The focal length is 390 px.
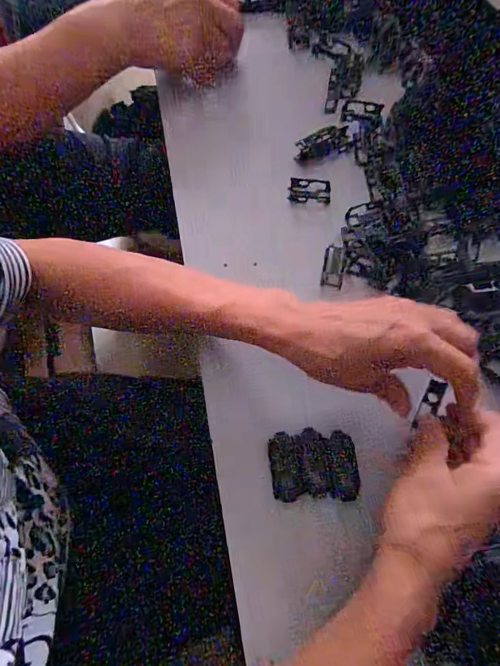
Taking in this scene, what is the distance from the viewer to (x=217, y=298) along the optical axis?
11.17 inches

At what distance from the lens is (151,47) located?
0.376 m

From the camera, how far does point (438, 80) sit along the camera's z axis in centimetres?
39.4

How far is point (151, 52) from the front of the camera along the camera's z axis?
38.1 cm

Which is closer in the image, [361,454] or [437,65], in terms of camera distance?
[361,454]

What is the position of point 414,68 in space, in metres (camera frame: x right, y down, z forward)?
(0.170, -0.273, 0.405)

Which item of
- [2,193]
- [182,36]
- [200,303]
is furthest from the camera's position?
[2,193]

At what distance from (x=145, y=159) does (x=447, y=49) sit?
363 millimetres

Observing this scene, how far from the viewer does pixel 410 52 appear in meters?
0.409

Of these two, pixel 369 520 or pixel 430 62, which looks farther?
pixel 430 62

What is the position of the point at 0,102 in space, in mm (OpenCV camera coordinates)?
(-262, -241, 411)

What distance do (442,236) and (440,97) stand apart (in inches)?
5.88

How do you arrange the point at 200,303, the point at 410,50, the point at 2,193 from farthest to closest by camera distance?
the point at 2,193 > the point at 410,50 > the point at 200,303

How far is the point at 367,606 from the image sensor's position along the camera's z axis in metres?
0.299

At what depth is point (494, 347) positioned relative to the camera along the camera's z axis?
1.095 feet

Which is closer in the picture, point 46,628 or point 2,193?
point 46,628

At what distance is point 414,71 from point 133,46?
28.3 centimetres

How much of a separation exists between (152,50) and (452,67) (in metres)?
0.296

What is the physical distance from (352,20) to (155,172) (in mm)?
287

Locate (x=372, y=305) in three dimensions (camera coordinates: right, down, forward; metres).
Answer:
(0.081, -0.018, 0.260)

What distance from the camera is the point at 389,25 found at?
410mm

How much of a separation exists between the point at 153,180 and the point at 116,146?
0.201 ft

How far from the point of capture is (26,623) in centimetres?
29.3
